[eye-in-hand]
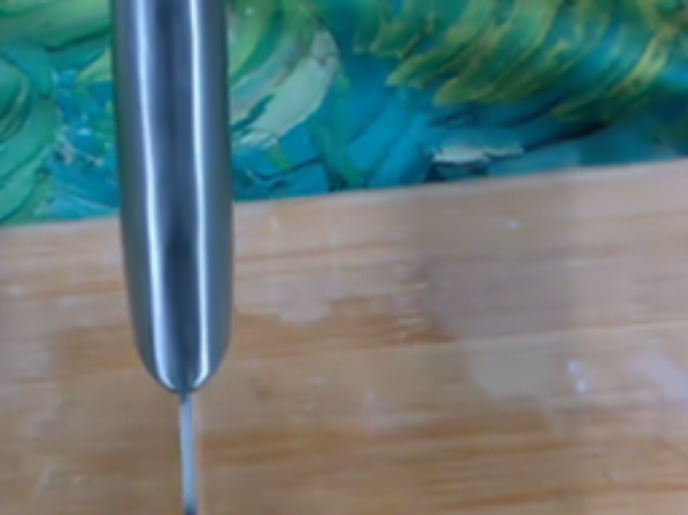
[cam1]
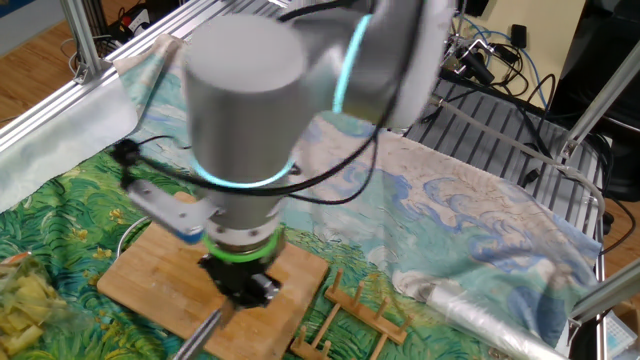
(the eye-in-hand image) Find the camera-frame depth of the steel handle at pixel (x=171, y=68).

about 15.8cm

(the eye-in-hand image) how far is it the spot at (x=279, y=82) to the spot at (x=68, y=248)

about 7.2cm

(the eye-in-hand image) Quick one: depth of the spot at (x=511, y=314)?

about 23.6cm

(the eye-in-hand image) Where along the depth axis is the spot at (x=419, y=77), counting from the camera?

about 24.7cm

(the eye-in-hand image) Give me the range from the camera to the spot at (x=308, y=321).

about 23.0cm

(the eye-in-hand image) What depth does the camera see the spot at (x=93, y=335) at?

about 22.3cm

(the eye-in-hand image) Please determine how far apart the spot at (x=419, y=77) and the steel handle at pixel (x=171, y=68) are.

about 10.4cm

